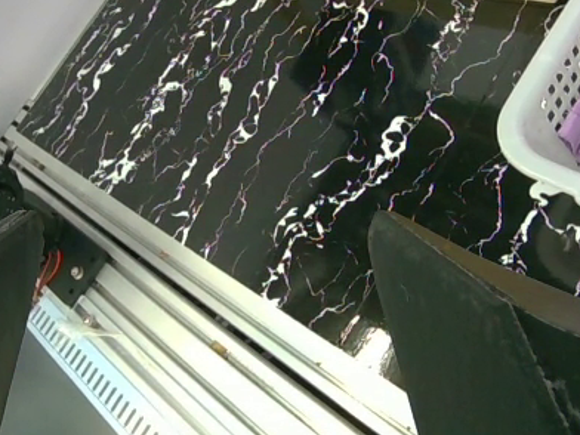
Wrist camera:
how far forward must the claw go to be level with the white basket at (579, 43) Close to 20.2 centimeters.
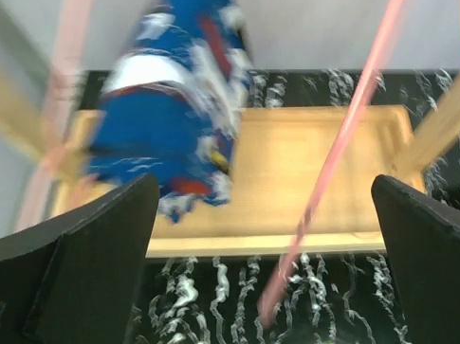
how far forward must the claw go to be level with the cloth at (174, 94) Close to 14.0 centimeters.
